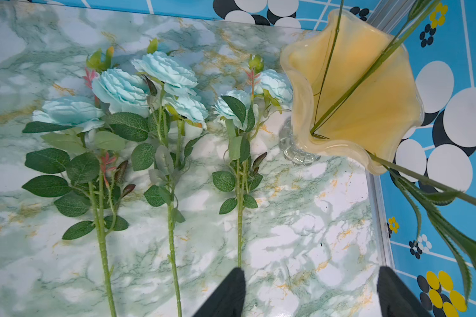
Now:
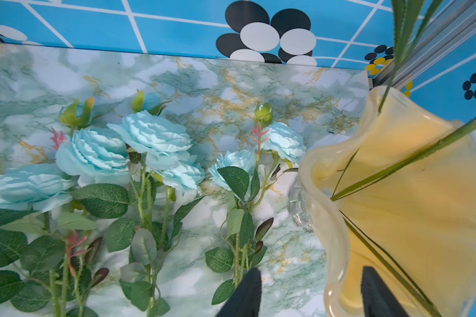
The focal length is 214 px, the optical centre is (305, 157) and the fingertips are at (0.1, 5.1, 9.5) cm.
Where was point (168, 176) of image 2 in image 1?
[180, 107]
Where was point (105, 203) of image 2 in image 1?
[130, 128]
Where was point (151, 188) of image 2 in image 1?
[166, 119]
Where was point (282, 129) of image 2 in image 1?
[272, 73]
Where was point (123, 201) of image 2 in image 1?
[144, 129]
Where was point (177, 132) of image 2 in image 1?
[187, 68]
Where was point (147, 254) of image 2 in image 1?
[166, 167]
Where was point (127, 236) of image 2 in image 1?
[148, 158]
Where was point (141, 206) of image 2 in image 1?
[160, 131]
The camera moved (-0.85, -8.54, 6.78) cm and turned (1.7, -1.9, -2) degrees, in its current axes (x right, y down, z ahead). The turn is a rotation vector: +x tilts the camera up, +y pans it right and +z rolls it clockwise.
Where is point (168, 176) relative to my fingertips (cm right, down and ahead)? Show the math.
Match in image 1: (180, 107)
Lens distortion: small, but non-square pixels can throw off triangulation
Depth ≈ 24.9 cm
Right of the camera ≈ -16.0 cm
Down from the camera ≈ 2.0 cm
From the fingertips = (right, down, depth) − fingertips = (-16.0, 2.0, 24.9) − (0.1, 5.1, 9.5) = (-16.1, -3.1, 15.4) cm
Between the fingers? no
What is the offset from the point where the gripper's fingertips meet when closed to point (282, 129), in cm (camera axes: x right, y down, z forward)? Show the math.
Match in image 1: (272, 73)
Lens distortion: small, but non-square pixels can throw off triangulation
Depth ≈ 29.3 cm
Right of the camera ≈ -3.1 cm
Down from the camera ≈ -3.6 cm
From the fingertips = (right, down, depth) − fingertips = (-3.1, -3.6, 29.3) − (0.1, 5.1, 9.5) = (-3.2, -8.7, 19.8) cm
Between the fingers? no
